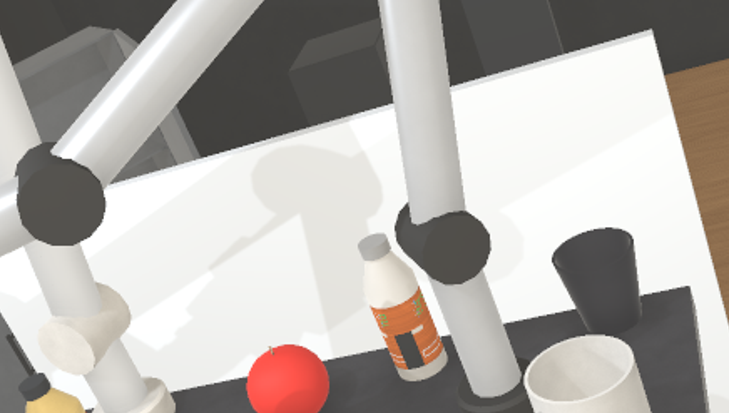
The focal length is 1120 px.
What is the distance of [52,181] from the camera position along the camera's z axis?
781 millimetres

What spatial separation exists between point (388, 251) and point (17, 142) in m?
0.370

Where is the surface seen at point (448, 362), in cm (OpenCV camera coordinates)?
(8.6, 15.8, 113.7)

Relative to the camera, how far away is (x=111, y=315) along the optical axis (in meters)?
1.184

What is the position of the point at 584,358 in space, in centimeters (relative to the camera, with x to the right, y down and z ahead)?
(18.1, 12.6, 92.5)

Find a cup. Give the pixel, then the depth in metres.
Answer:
(606, 286), 1.044 metres

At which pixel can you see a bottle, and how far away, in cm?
(400, 311), 109.2 cm

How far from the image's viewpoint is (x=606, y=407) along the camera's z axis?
84.6 centimetres

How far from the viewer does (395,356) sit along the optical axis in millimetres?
1125

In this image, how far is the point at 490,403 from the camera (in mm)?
990

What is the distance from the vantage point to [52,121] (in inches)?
109.35

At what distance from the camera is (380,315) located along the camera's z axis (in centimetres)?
110.1

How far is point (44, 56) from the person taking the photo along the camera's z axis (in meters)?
2.666
